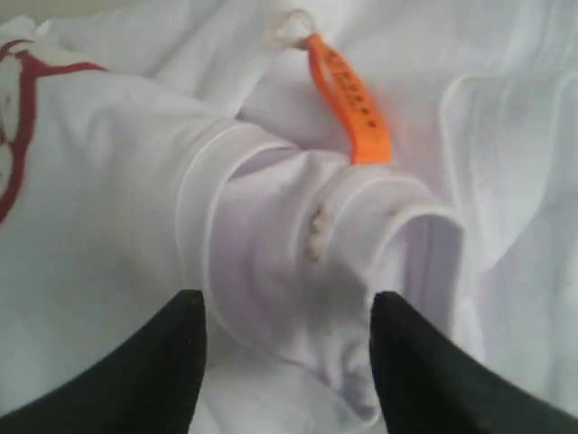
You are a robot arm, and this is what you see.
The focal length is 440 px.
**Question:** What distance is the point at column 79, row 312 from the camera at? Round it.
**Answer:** Approximately 22 cm.

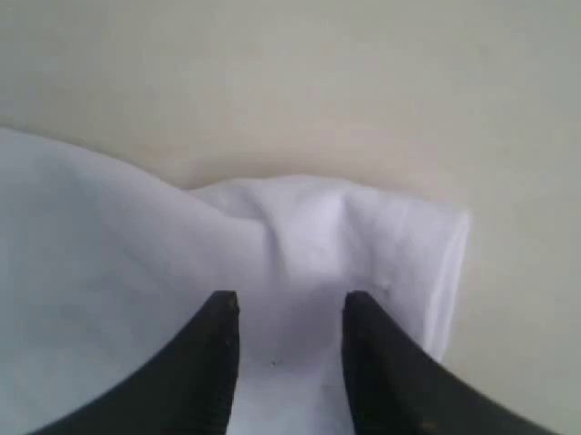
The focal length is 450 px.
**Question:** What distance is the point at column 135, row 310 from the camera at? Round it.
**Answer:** Approximately 18 cm.

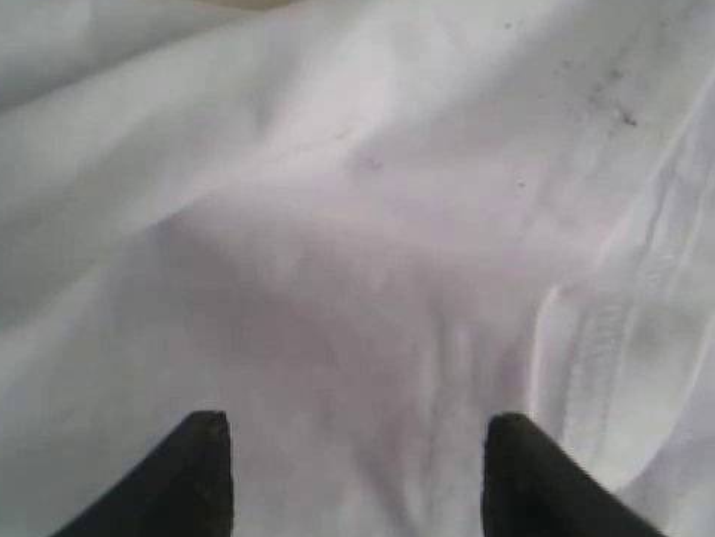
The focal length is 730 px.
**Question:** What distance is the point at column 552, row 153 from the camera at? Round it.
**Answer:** Approximately 17 cm.

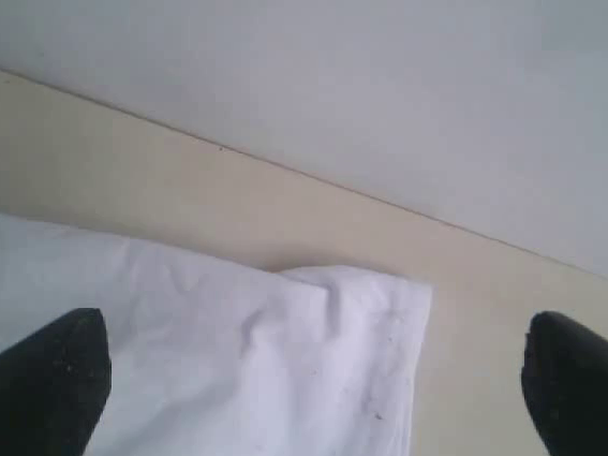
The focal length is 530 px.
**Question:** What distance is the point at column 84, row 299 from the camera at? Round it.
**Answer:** Approximately 36 cm.

